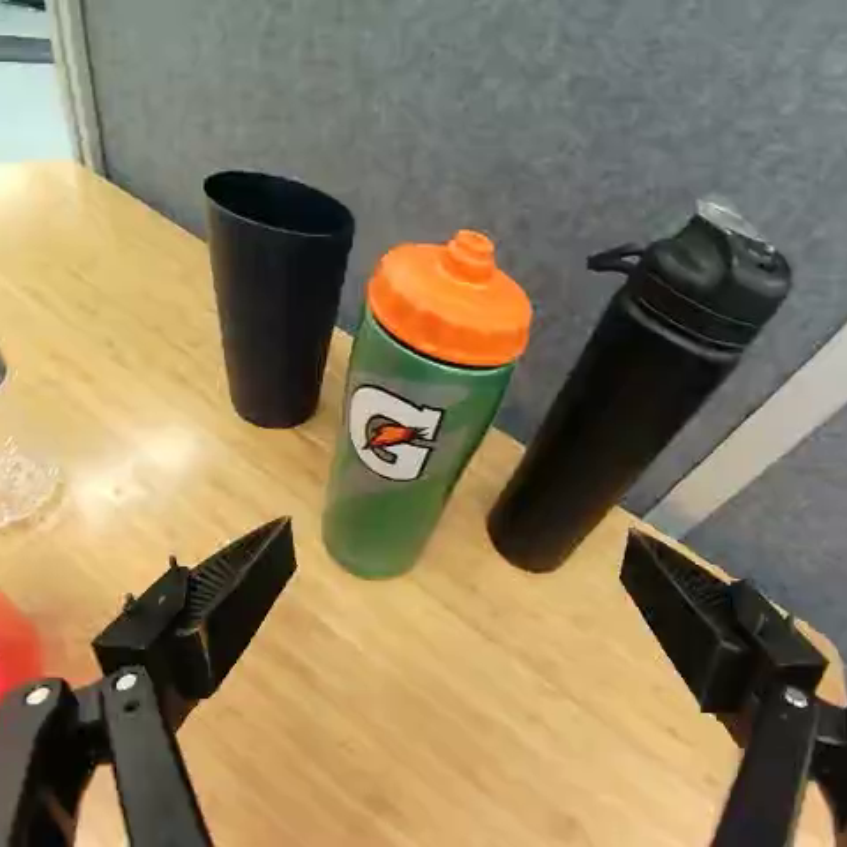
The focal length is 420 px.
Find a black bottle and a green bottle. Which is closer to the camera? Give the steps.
Black bottle: pixel (701, 290), depth: about 18.5 cm
Green bottle: pixel (447, 318), depth: about 15.5 cm
Compare the depths: 15.5 < 18.5
Answer: green bottle
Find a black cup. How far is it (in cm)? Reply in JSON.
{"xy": [283, 237], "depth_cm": 23.8}
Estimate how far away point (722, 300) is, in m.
0.183
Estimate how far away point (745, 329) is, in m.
0.191
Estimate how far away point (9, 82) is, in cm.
273.4
